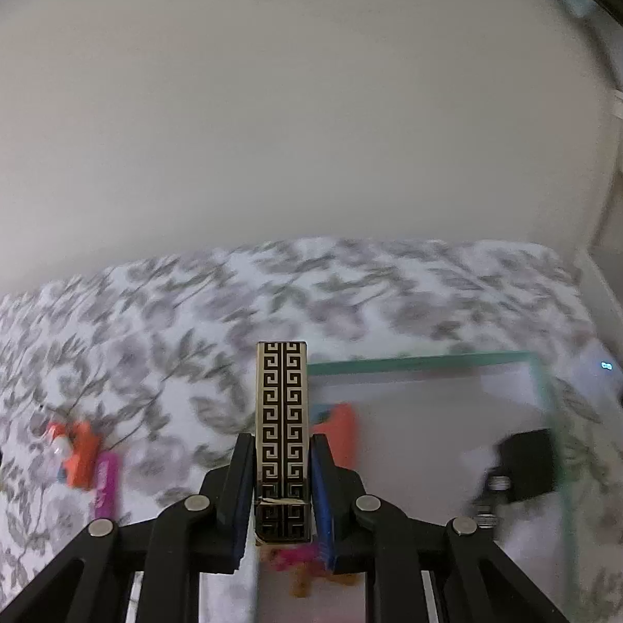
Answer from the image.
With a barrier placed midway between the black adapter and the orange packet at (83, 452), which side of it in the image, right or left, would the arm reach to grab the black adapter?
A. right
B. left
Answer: A. right
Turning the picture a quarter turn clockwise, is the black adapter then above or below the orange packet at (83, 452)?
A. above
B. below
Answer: B. below
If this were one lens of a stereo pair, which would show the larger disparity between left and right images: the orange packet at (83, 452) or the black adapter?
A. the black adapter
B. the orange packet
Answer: A. the black adapter
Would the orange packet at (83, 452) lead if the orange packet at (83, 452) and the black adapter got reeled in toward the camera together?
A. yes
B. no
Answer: B. no
